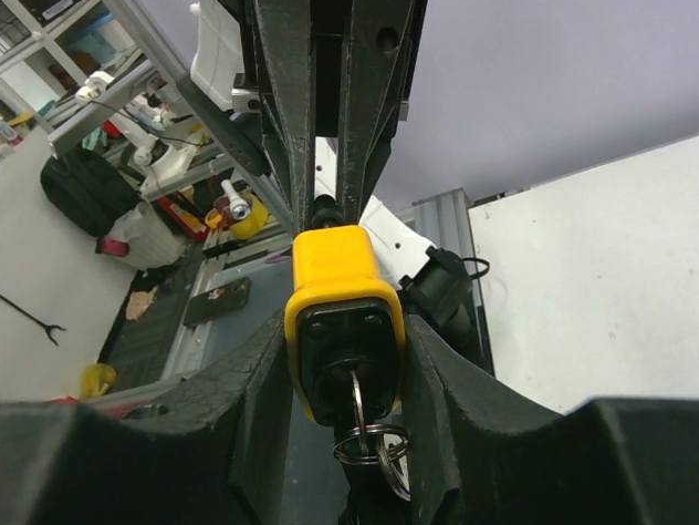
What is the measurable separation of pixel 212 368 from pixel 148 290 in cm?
285.7

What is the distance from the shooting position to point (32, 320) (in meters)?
2.233

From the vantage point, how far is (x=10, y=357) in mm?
2114

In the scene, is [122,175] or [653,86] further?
[122,175]

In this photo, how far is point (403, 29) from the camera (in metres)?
0.156

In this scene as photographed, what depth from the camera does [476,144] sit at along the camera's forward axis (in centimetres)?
75.4

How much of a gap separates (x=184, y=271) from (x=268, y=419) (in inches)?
109.11

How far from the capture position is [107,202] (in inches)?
96.44

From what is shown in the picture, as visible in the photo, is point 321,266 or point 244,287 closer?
point 321,266

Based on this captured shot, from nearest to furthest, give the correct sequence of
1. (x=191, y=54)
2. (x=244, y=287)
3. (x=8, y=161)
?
(x=191, y=54)
(x=244, y=287)
(x=8, y=161)

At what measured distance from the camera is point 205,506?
0.199 feet

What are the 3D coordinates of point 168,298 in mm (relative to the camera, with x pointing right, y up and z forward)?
(-974, -194, 2602)

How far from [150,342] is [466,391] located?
2.567 metres

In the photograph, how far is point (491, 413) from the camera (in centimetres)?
7.1

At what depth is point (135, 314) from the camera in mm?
2639

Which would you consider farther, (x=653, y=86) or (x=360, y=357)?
(x=653, y=86)

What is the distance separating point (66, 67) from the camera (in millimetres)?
2445

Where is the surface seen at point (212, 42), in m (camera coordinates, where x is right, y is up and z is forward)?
(-0.110, 0.177, 0.386)

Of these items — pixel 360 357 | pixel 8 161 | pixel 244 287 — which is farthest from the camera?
pixel 8 161

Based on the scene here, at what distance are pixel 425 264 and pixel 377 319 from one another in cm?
43.4

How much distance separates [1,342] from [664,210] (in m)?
2.470

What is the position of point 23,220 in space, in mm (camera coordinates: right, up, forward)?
(-1561, 199, 2304)

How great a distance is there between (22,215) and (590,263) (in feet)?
8.317
